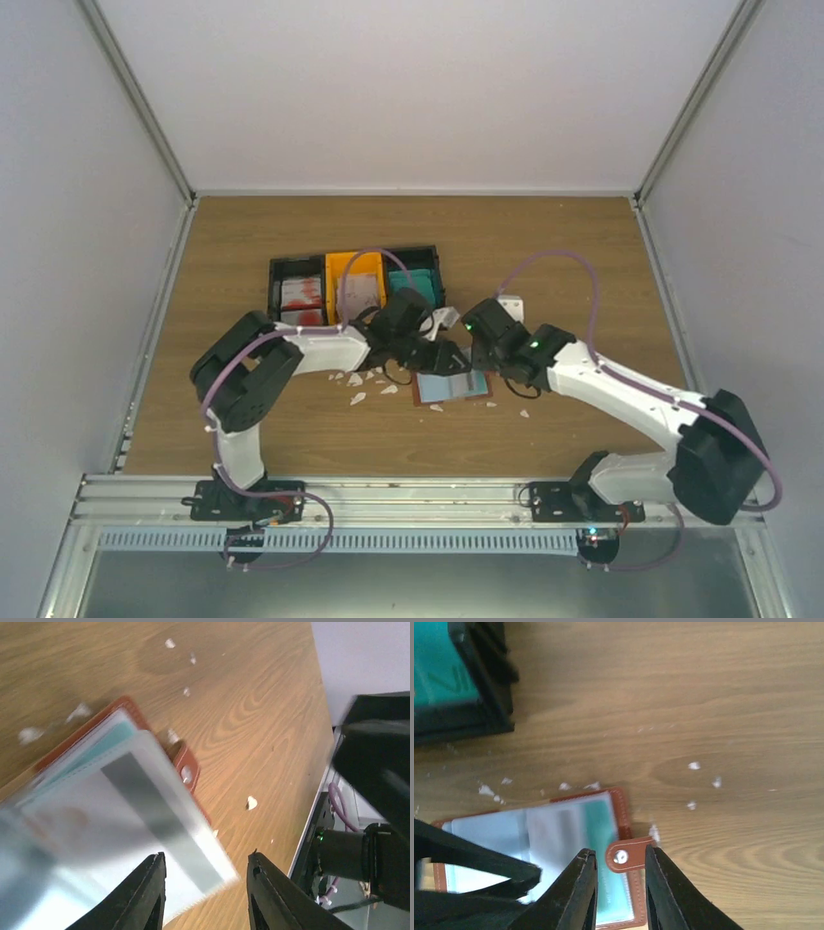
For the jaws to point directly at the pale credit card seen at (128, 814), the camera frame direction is up.
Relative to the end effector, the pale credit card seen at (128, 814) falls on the left.
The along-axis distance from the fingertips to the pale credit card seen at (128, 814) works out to 2cm.
